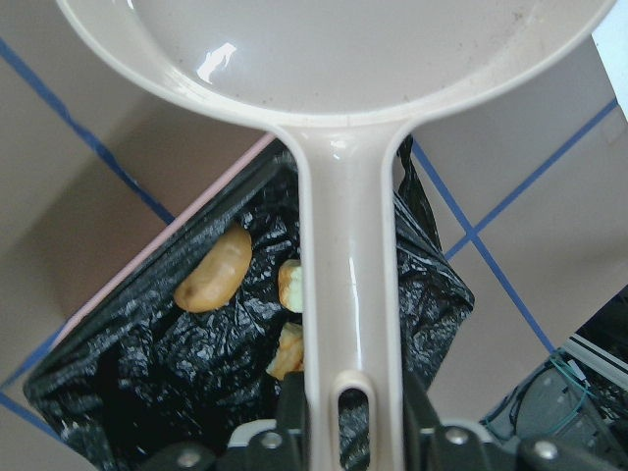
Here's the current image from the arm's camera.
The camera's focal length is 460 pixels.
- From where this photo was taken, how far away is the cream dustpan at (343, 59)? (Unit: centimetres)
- about 19.9 cm
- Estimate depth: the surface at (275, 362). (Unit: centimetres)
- about 45.6 cm
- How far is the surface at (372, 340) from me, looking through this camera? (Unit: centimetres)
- about 14.6 cm
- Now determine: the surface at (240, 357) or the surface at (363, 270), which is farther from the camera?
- the surface at (240, 357)
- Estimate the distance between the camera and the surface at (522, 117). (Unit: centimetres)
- about 49.6 cm
